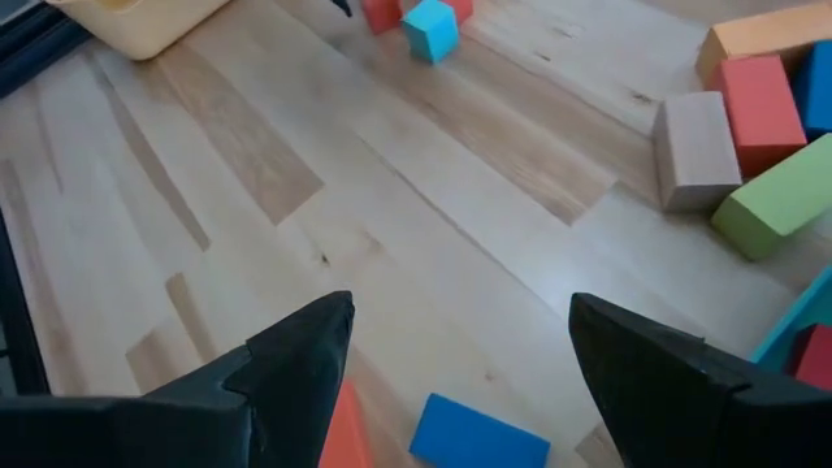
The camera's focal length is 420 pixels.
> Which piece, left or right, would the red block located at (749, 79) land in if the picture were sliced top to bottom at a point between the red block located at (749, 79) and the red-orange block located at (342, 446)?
Right.
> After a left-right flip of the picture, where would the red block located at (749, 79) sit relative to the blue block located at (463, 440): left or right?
Left.
